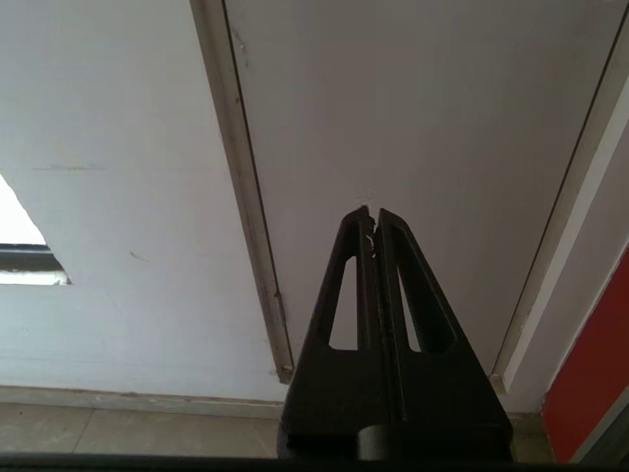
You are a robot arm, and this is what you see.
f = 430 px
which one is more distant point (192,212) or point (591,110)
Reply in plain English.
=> Between point (192,212) and point (591,110), the one lying at greater depth is point (192,212).
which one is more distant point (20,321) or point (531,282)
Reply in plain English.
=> Between point (20,321) and point (531,282), the one lying at greater depth is point (20,321).
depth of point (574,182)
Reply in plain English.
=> From the viewpoint of this photo, point (574,182) is 66.7 centimetres away.
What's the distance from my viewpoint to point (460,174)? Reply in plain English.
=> The estimated depth of point (460,174) from the camera is 68.4 centimetres.
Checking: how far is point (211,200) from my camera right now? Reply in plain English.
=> The photo places point (211,200) at a depth of 74.1 centimetres.
